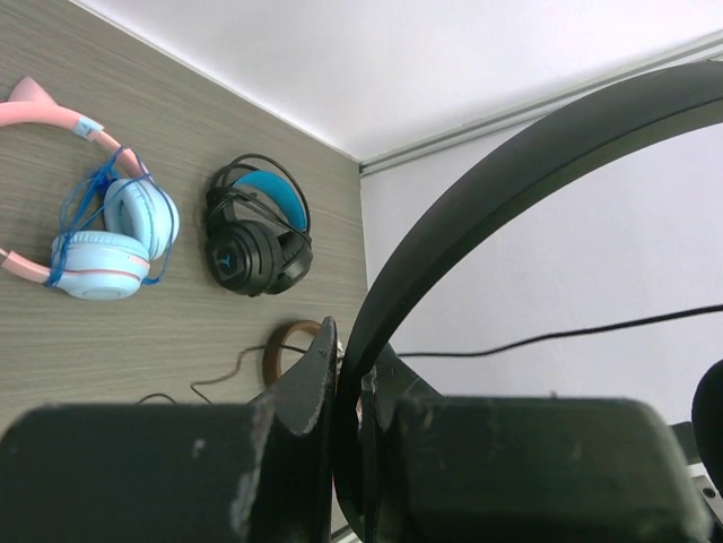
Operator: At what distance from the camera does the spot at pixel <677, 49> appear?
[1] 484 millimeters
[2] 1015 millimeters
[3] 701 millimeters
[4] 334 millimeters
Robot: [3]
Operator: depth from camera for the spot at pixel <493, 449>
[1] 32 millimeters
[2] 22 millimeters
Robot: [1]
Operator: Compare the depth of the spot at pixel <382, 221> and the spot at pixel <104, 252>; which is closer to the camera?
[1] the spot at pixel <104, 252>
[2] the spot at pixel <382, 221>
Robot: [1]
Operator: How far back from the lens is the spot at pixel <349, 183>?
[1] 952 millimeters
[2] 1485 millimeters
Robot: [1]
